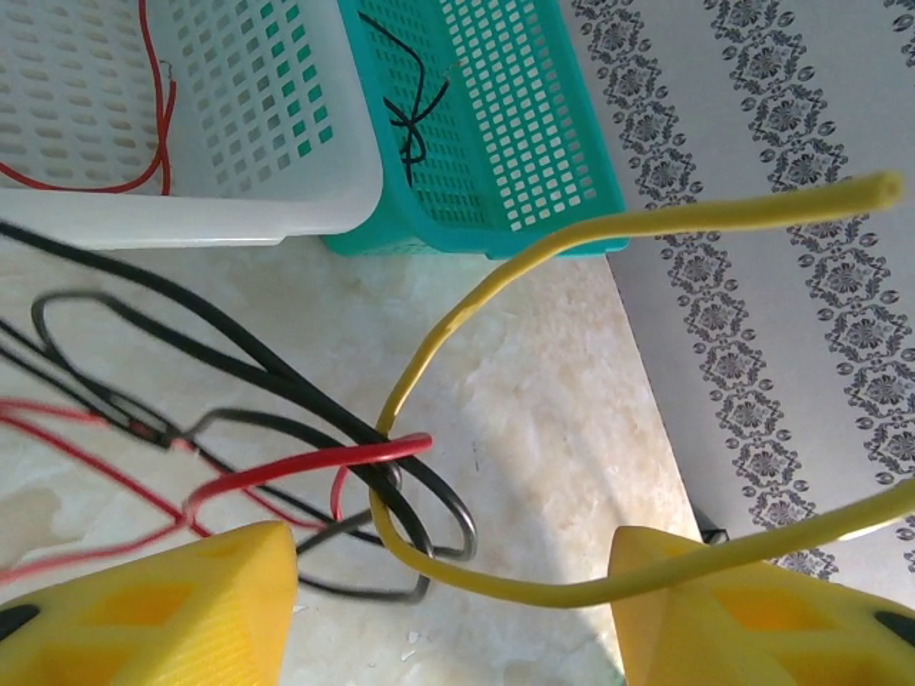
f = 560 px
How far is it from the fingertips to the teal basket at x=516, y=167? I need it in metres. Number only.
0.440

State the distance between the gripper fingertips and the white basket at x=272, y=139. I need it in metres. Number only.
0.241

